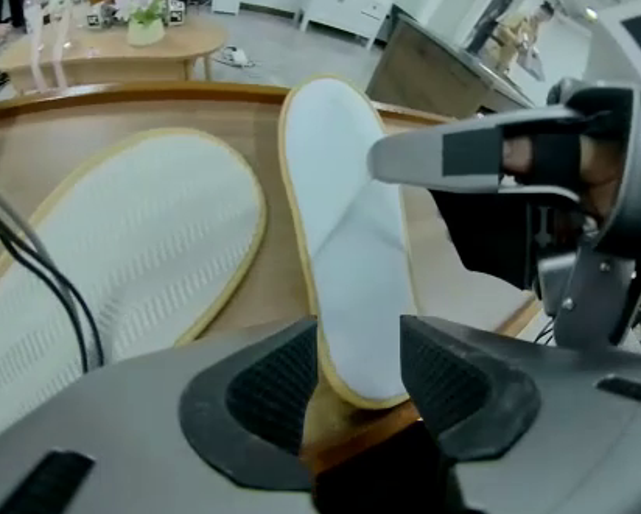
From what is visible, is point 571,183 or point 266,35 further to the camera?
point 266,35

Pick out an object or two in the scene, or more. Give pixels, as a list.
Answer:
- cream slipper (114, 264)
- low table (125, 44)

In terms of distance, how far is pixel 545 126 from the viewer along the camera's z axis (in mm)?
56

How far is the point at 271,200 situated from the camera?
0.562ft

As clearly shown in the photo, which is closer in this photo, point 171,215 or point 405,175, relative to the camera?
point 405,175

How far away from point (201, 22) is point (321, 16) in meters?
2.039

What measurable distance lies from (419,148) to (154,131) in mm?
191

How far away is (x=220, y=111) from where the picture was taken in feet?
0.590

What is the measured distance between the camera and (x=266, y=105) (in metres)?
0.198

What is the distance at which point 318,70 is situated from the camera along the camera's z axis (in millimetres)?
1538

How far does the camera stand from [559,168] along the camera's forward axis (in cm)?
5.9

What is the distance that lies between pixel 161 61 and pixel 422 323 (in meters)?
0.942

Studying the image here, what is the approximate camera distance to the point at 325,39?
1.914m

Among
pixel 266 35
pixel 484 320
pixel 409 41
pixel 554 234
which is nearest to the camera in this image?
pixel 554 234

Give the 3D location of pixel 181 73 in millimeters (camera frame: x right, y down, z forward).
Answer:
(-501, -583, 596)

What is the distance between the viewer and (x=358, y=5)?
1.630 m

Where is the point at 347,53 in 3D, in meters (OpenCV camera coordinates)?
(0.231, -2.130, 1.890)

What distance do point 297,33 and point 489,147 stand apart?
286.6 cm
